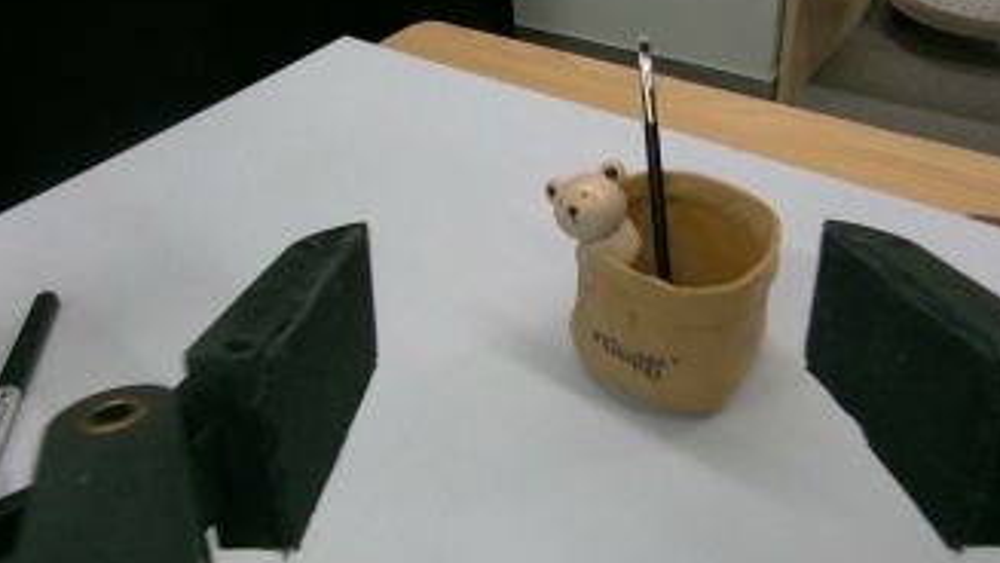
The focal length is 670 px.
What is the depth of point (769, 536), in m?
0.237
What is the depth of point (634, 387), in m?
0.275
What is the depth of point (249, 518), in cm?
7.0
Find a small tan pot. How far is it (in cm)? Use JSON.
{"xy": [665, 338], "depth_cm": 24.8}
